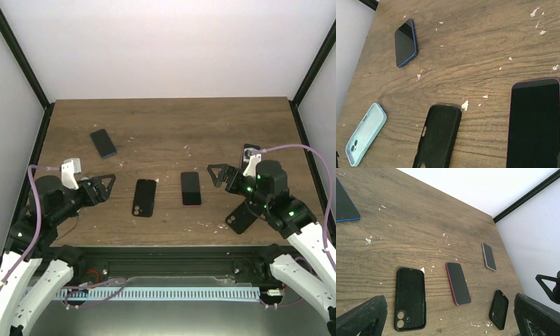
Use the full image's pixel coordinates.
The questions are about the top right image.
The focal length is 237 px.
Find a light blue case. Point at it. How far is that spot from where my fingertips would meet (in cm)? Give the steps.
Where the fingertips would meet: at (447, 158), depth ≈ 9.5 cm
Light blue case: at (365, 133), depth ≈ 59.1 cm
Forward = object depth - fingertip depth = 59.1 - 9.5 = 49.6 cm
Right of the fingertips ≈ -19.8 cm
Down from the fingertips ≈ 11.8 cm
Straight-line distance = √(forward² + right² + down²) = √(49.6² + (-19.8)² + 11.8²) = 54.7 cm
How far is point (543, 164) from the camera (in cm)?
28.5
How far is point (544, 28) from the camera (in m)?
0.369
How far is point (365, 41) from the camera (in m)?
0.831
